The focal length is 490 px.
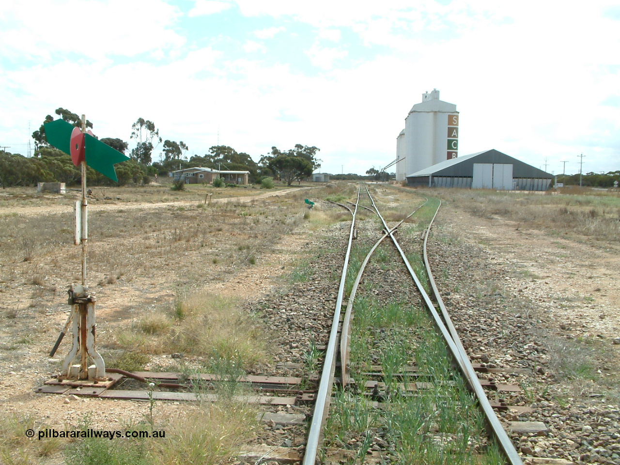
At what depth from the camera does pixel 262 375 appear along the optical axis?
5.07 metres

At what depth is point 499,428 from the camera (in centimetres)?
365

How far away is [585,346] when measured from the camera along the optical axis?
19.9ft

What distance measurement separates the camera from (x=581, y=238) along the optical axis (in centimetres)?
1695

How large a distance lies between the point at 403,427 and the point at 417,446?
259 millimetres

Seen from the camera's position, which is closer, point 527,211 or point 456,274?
point 456,274

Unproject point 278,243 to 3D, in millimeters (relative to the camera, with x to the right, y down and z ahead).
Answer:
(-1037, 356, 16125)

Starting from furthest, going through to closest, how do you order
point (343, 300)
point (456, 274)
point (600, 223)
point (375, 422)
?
1. point (600, 223)
2. point (456, 274)
3. point (343, 300)
4. point (375, 422)

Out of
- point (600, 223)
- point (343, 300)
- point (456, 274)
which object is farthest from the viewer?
point (600, 223)

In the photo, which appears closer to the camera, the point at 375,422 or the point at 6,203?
the point at 375,422

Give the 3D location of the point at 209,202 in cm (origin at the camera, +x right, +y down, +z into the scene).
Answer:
(-716, -212, 3512)

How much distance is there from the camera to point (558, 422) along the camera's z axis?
4055 mm

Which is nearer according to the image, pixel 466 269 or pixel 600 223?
pixel 466 269

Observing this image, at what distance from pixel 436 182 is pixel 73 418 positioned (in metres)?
65.7

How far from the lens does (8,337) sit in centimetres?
620

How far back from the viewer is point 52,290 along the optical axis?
29.0 ft

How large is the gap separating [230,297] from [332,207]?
25.2 m

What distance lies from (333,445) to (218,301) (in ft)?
14.6

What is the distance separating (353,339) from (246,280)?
15.3 ft

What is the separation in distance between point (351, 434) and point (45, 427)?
237 centimetres

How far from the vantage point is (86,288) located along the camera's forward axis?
487cm

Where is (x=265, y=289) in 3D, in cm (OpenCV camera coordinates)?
(-83, 107, 929)

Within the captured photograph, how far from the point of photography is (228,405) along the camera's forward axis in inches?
164
